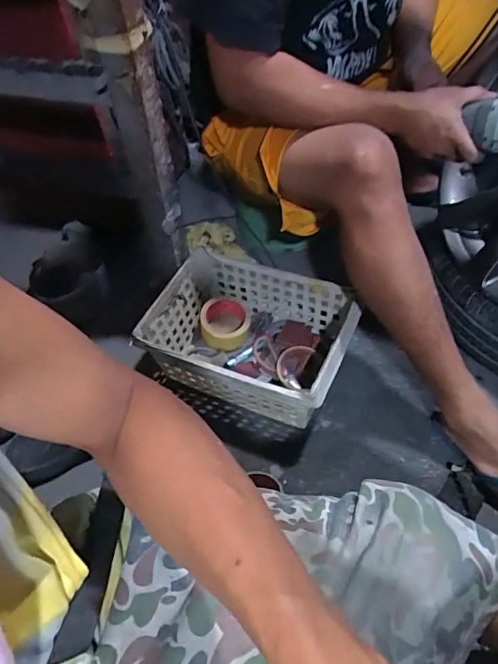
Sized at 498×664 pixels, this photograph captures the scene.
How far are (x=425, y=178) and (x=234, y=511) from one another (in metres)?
1.10

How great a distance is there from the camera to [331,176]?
0.66 meters

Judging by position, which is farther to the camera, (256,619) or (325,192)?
(325,192)

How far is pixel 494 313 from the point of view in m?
0.78

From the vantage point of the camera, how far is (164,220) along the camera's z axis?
78.8 centimetres

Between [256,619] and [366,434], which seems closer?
[256,619]

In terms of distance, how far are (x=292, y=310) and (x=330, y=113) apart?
1.213ft

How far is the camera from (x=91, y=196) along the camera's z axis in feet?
3.07

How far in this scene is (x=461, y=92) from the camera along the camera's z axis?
687 mm

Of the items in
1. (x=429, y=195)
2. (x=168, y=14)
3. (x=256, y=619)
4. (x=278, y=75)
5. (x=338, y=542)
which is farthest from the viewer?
(x=429, y=195)

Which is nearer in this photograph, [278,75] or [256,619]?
[256,619]

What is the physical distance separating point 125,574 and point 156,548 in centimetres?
3.0

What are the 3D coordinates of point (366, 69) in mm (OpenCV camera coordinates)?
(212, -472, 848)

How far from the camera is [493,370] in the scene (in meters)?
0.84

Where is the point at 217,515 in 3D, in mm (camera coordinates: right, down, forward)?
(-18, 103, 263)

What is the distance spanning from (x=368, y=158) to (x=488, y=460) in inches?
18.23

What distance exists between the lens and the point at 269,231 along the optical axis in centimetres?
115.1

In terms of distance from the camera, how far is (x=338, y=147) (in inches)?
25.88

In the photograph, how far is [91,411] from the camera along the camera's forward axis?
283 mm

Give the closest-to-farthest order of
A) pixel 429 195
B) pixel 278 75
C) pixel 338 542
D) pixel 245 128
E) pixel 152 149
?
pixel 338 542, pixel 278 75, pixel 152 149, pixel 245 128, pixel 429 195

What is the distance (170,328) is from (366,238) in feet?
1.33

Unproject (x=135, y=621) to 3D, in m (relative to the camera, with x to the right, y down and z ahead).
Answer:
(-0.084, 0.214, 0.348)

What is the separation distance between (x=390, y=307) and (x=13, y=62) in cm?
68.8
